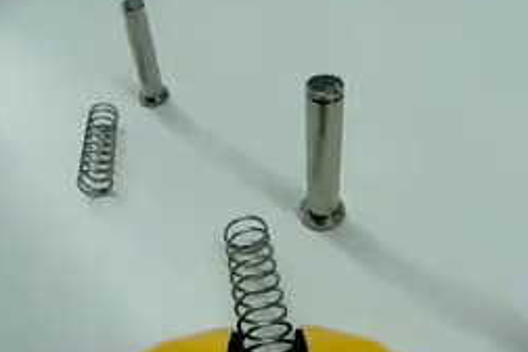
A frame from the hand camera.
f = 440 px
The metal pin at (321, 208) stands 0.06 metres high.
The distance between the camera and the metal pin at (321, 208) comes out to 0.16 metres.
